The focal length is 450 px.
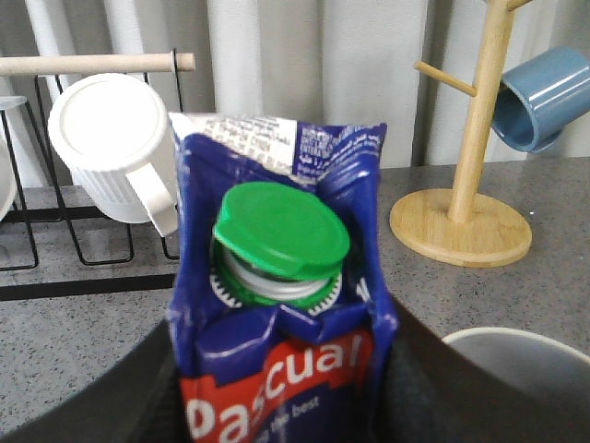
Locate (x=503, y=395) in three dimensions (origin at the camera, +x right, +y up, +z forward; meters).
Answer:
(0.030, -0.028, 0.067)

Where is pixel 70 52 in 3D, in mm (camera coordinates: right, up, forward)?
(-234, 157, 478)

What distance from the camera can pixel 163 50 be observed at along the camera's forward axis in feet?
1.608

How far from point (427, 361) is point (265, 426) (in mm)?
32

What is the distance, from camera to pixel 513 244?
1.366 ft

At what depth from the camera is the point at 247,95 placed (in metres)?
0.478

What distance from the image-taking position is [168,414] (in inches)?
2.92

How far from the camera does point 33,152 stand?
520mm

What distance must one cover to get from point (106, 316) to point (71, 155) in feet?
0.436

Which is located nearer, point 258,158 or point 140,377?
point 140,377

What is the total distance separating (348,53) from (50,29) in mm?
308

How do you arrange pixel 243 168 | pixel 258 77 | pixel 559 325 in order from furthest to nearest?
pixel 258 77 > pixel 559 325 > pixel 243 168

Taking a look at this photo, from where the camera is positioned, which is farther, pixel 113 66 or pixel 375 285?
pixel 113 66

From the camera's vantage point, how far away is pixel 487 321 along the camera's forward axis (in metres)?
0.346

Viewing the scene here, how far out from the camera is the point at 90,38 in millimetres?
488

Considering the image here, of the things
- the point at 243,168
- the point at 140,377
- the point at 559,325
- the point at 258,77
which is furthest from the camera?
the point at 258,77

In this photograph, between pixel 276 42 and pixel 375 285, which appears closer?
pixel 375 285

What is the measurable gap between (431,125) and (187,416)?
538mm

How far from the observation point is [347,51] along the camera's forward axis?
0.508 metres

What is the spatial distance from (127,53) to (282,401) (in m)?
0.473

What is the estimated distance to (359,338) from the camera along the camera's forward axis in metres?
0.090

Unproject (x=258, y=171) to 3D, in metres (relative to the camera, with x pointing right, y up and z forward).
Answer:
(-0.008, 0.007, 0.102)

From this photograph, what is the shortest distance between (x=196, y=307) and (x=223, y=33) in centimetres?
42.4
